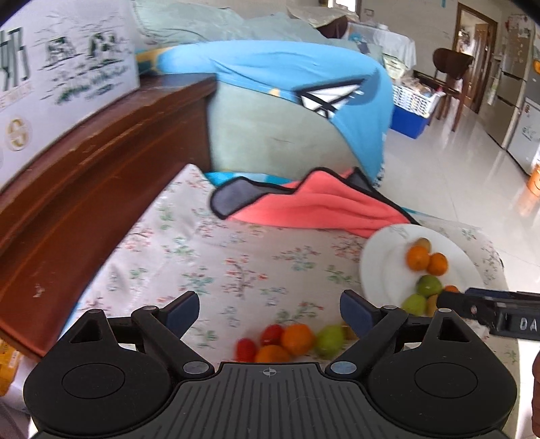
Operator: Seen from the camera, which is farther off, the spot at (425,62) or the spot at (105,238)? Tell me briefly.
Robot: The spot at (425,62) is the more distant one.
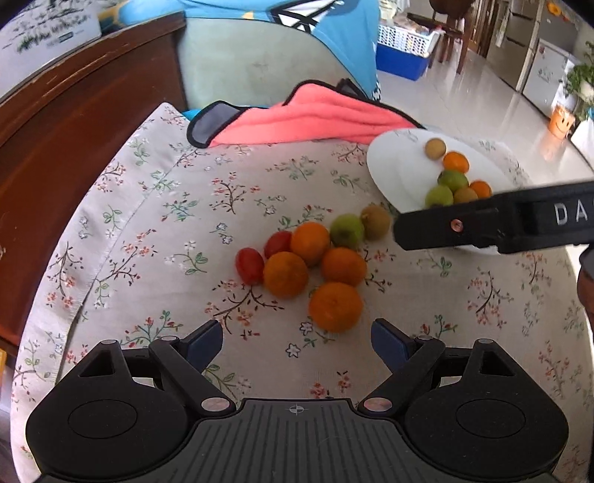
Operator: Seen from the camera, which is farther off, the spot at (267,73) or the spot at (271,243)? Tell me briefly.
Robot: The spot at (267,73) is the more distant one.
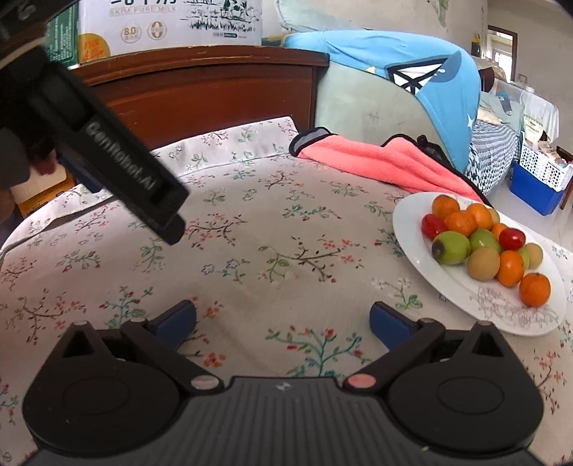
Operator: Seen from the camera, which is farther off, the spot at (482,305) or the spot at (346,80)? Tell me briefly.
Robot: The spot at (346,80) is the more distant one.
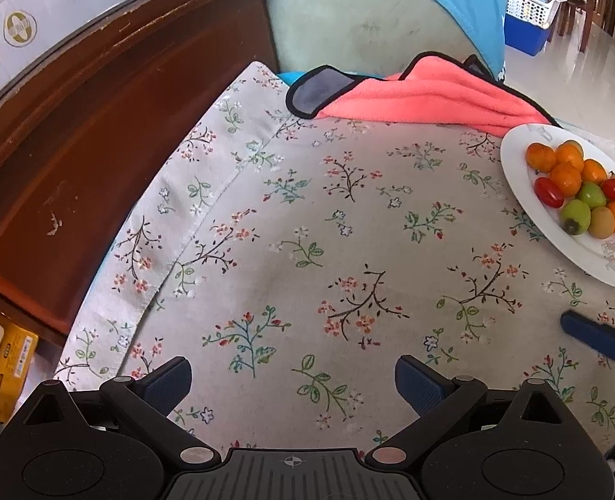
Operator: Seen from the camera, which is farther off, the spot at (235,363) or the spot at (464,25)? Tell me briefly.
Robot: The spot at (464,25) is the more distant one.
